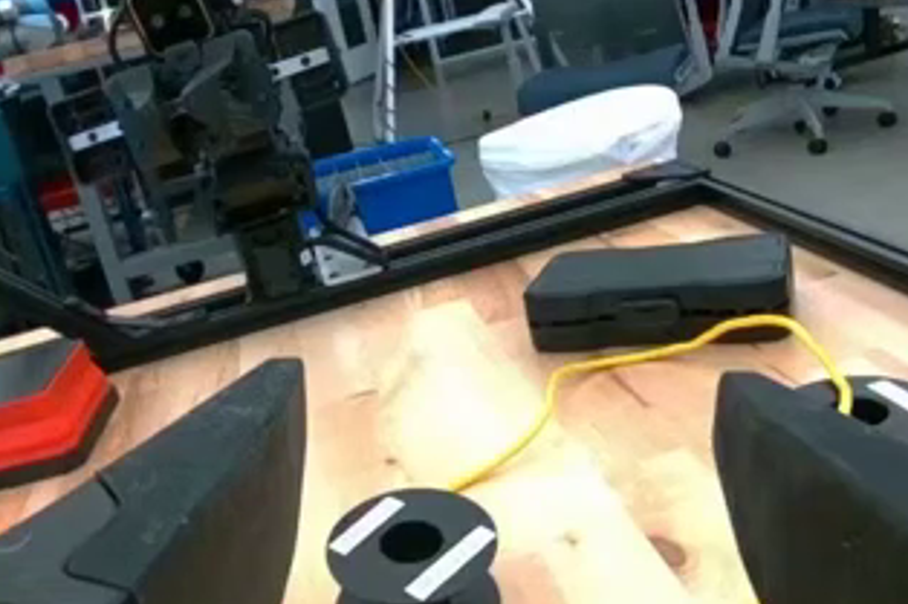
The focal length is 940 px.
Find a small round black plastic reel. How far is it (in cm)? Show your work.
Location: (414, 538)
Opposite edges: (340, 581), (490, 574)
Apparent span = √((490 − 340)² + (581 − 574)²) = 150 px
Actual span ≈ 5.7 cm
Distance = focal length × actual span / apparent span = 940 × 5.7 / 150 = 35.7 cm
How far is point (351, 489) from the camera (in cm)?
49.1
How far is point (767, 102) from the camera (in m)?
3.688
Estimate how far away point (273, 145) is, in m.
0.711
